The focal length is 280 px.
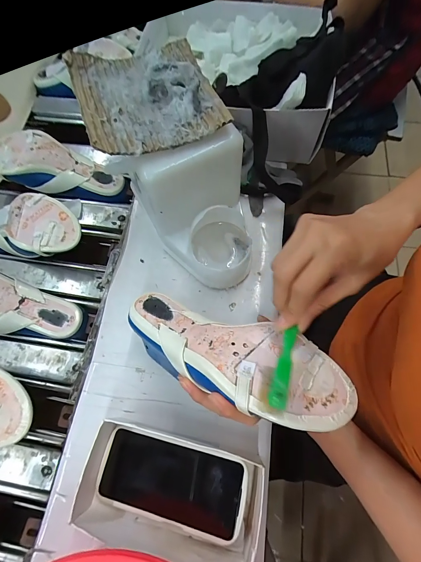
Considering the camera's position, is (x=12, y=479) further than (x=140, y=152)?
Yes

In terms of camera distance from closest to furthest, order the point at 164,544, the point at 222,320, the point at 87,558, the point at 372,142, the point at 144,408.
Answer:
1. the point at 87,558
2. the point at 164,544
3. the point at 144,408
4. the point at 222,320
5. the point at 372,142

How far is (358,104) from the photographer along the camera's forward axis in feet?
2.205

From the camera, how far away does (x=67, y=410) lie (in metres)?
0.409

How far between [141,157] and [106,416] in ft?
1.057

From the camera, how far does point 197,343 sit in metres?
0.268

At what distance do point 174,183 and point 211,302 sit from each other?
0.578ft

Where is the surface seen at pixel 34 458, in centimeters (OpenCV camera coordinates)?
(-23.7, 24.0, 38.3)

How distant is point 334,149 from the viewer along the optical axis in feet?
2.612

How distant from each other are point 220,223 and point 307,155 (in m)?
0.210

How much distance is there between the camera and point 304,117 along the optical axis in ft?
1.395

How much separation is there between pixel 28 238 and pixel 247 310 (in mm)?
349

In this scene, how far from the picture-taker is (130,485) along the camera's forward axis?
0.323 m

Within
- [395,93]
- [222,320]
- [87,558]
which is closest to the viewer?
[87,558]

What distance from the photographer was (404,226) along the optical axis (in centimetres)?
24.4

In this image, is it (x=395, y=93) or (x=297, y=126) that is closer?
(x=297, y=126)

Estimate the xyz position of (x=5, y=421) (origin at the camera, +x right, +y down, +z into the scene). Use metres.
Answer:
(-0.249, 0.170, 0.344)

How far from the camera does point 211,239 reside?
1.394ft

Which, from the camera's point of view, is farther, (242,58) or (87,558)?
(242,58)

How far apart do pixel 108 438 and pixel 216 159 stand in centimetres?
36.7

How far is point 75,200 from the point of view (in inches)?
21.49

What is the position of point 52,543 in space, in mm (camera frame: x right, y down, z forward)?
(-179, 297, 321)

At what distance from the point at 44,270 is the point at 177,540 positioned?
0.432m
